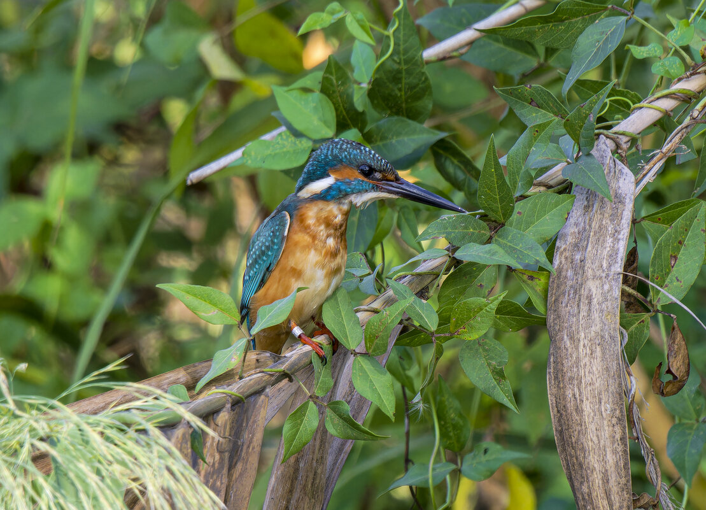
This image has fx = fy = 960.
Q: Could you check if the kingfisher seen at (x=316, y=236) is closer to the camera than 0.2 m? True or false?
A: false
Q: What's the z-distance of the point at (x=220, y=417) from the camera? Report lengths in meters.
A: It's 0.271 m away.
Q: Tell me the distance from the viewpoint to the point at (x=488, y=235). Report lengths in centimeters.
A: That's 30.1 cm.
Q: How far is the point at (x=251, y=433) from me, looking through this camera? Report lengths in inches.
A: Approximately 10.9 in.
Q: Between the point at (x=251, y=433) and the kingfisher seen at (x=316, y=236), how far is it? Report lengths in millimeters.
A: My estimate is 141 mm.
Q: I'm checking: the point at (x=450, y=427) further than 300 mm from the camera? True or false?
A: true
